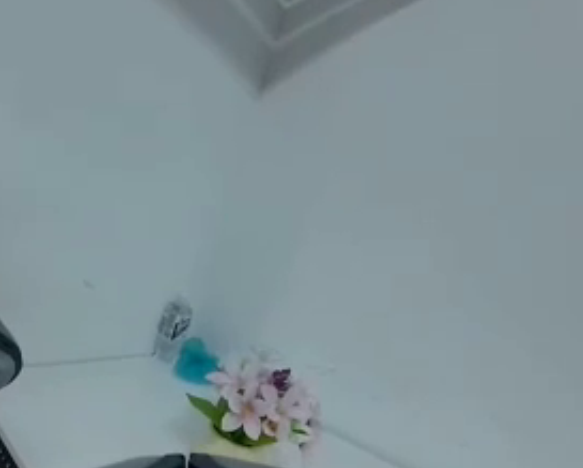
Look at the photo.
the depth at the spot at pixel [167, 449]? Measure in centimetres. Estimated at 39.7 cm.
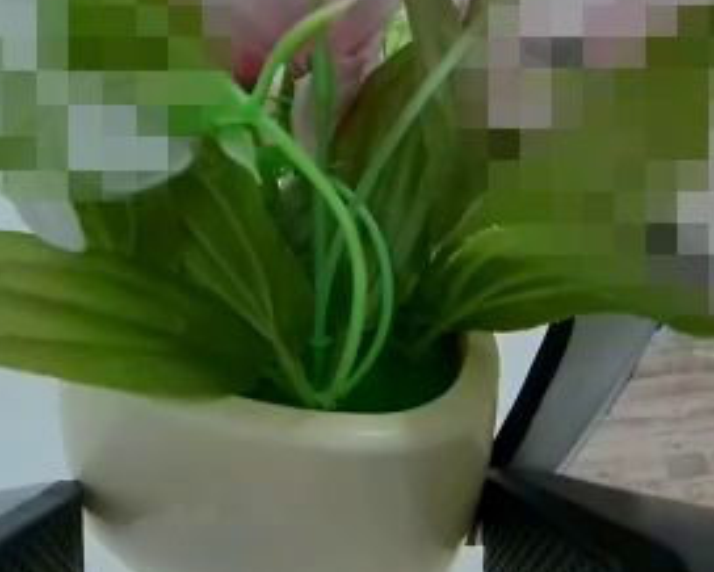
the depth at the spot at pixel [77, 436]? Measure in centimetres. Estimated at 6.3 cm.
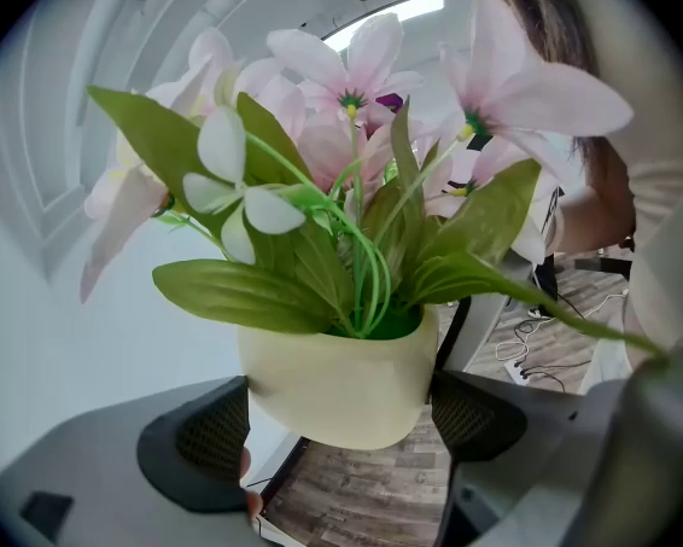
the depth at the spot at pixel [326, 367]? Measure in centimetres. Estimated at 6.9 cm.
